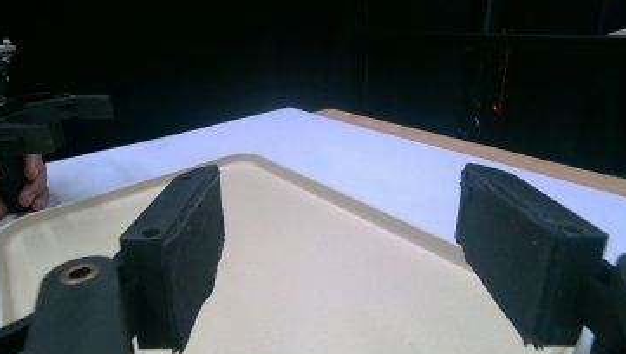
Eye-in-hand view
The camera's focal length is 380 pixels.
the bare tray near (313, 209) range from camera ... 14.1 inches
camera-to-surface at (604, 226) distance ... 12.5 inches
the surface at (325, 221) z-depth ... 13.3 inches
